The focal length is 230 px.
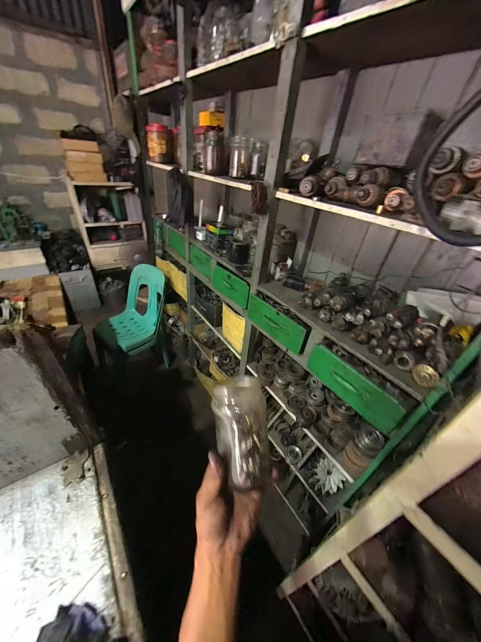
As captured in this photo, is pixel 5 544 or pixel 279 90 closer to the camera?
pixel 5 544

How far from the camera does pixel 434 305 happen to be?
687 millimetres

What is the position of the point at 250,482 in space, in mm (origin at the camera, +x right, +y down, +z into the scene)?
(12, 201, 292)

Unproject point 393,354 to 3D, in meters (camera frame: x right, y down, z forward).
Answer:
(0.399, 0.086, 0.607)

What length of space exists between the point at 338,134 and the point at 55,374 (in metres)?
1.058

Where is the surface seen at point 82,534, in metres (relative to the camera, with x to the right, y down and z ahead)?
(-0.321, 0.433, 0.476)

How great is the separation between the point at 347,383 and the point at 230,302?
62.6 cm

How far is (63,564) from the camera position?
445 mm

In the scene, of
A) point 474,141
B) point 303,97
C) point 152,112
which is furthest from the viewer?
point 152,112

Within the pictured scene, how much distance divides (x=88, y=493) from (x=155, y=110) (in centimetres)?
227.9

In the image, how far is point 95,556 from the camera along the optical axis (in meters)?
0.456

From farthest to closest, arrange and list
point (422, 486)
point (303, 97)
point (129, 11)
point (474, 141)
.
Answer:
1. point (129, 11)
2. point (303, 97)
3. point (474, 141)
4. point (422, 486)

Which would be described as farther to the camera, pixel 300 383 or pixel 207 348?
pixel 207 348

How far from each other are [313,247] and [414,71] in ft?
1.712

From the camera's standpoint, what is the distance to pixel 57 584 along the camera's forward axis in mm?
425

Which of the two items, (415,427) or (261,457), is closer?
(415,427)

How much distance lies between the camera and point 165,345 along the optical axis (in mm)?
2073

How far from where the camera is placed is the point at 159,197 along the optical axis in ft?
5.560

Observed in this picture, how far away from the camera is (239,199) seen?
4.453 ft

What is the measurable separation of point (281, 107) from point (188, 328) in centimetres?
141.7

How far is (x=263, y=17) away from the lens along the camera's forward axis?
720 mm

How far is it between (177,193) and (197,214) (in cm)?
39.2

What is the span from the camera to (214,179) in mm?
995
